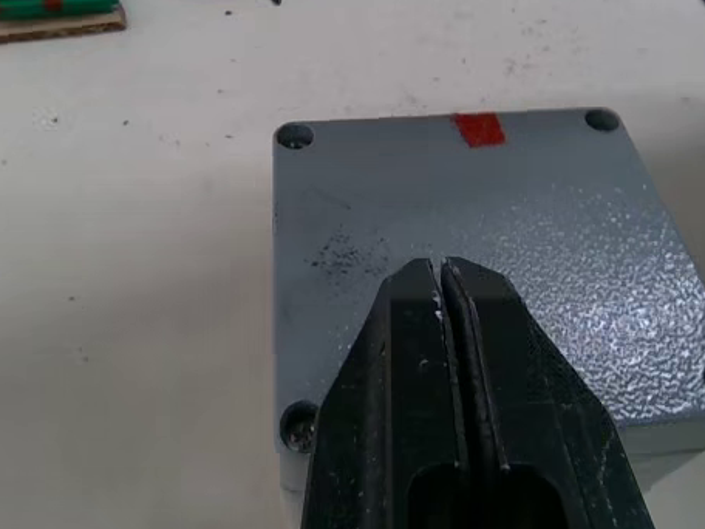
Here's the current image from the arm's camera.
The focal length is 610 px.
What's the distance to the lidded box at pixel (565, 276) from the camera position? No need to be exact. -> Approx. 11 cm
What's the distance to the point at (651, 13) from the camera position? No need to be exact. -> Approx. 27 cm
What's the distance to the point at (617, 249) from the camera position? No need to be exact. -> Approx. 11 cm
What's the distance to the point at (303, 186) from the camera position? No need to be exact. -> Approx. 12 cm
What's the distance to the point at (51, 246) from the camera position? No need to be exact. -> Approx. 18 cm
